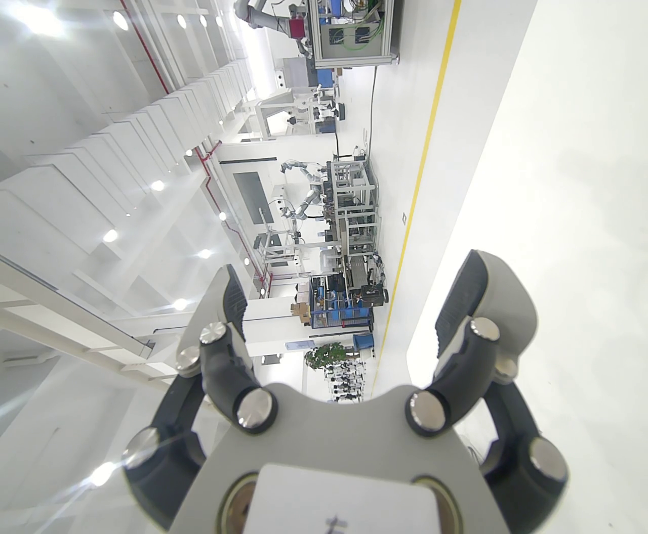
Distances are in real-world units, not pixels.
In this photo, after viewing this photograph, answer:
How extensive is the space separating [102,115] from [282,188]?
345.5 cm

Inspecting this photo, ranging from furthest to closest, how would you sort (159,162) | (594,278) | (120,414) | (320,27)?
(120,414)
(159,162)
(320,27)
(594,278)

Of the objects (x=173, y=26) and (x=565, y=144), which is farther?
(x=173, y=26)

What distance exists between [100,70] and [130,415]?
596.2 cm

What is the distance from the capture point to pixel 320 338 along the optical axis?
5.89 m

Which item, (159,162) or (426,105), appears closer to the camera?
(426,105)

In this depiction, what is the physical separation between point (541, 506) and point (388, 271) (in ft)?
12.80

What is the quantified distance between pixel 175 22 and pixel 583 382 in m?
7.13

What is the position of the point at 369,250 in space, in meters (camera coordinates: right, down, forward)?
(0.542, 0.008, 4.789)

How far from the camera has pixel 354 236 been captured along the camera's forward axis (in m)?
4.79

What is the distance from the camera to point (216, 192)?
6067mm

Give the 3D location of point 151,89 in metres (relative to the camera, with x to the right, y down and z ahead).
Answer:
(-3.652, -3.038, 4.277)

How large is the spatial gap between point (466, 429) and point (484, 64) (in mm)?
1633

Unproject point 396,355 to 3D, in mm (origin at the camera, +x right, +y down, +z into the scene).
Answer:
(880, 1769, 3759)

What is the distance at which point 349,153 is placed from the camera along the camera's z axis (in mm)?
5820

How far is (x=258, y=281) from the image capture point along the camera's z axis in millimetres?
7195

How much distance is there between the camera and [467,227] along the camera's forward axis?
37.3cm

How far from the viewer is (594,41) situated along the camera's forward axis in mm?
175

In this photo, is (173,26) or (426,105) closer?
(426,105)

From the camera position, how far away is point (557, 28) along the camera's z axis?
0.665 ft

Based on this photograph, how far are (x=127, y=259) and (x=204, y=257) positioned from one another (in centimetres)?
191.2

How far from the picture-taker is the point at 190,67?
478.2cm

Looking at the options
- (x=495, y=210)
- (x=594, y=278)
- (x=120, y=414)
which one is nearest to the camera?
(x=594, y=278)
